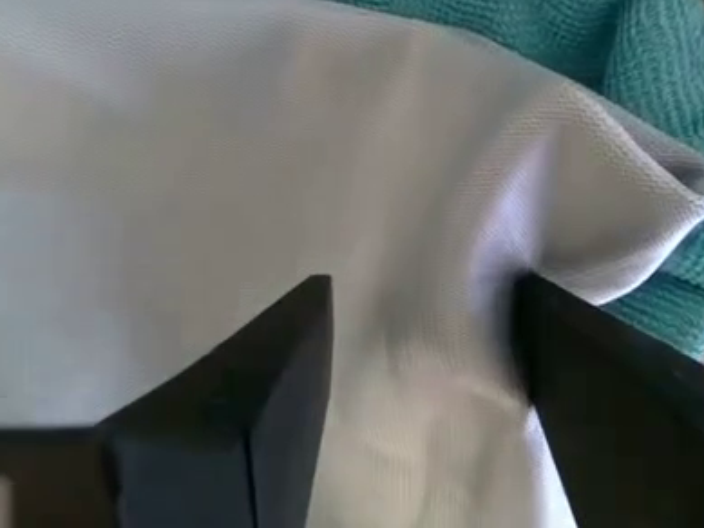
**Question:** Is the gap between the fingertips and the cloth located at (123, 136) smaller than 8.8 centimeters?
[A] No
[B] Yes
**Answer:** B

